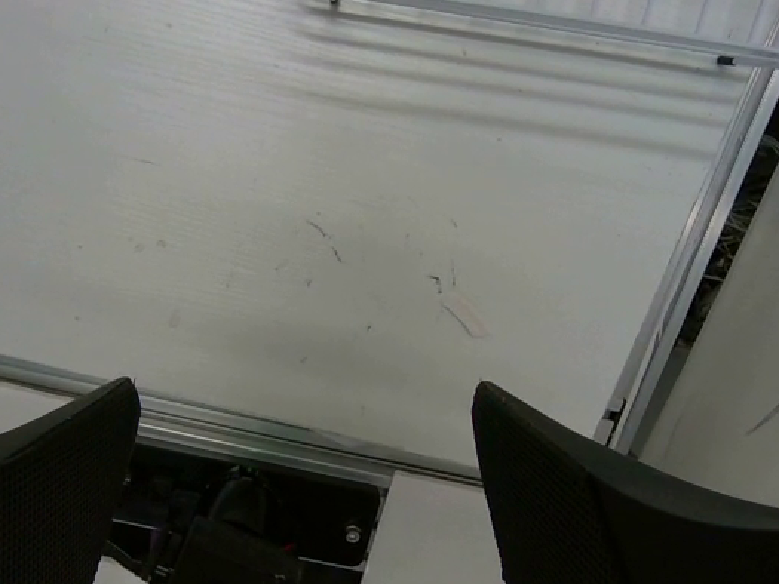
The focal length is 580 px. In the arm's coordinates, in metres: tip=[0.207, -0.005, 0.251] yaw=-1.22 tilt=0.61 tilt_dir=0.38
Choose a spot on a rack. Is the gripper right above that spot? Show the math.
Rack: at (720, 9)
Going straight down, the gripper lands at: (328, 252)
Error right in the picture ≈ 0.226 m
Error up in the picture ≈ 0.146 m
Picture right, in the arm's axes = (cos(yaw), sin(yaw)) = (cos(-1.22), sin(-1.22)) = (0.344, -0.939)
Picture up, in the arm's axes = (-sin(yaw), cos(yaw)) = (0.939, 0.344)
Move = error right × picture right + error up × picture up = 0.226 × (0.344, -0.939) + 0.146 × (0.939, 0.344) = (0.215, -0.162) m
Goal = tip + move = (0.207, -0.005) + (0.215, -0.162) = (0.422, -0.167) m
Length of the move = √(0.215² + (-0.162)²) = 0.269 m
Lined up (within 0.02 m)? 0.269 ≥ 0.02, so no
